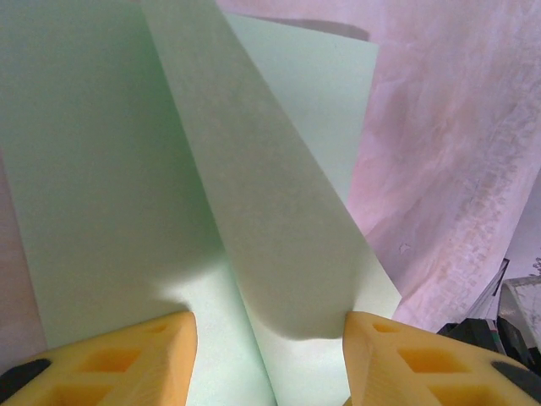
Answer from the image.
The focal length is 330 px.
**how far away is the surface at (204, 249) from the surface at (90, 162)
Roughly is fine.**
4 cm

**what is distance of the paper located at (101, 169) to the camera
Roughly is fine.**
6 cm

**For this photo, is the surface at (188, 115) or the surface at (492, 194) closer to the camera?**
the surface at (188, 115)

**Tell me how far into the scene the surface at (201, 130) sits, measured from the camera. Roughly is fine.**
7 cm

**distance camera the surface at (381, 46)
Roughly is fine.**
11 cm

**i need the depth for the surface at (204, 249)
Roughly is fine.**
9 cm

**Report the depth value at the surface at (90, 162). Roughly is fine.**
6 cm

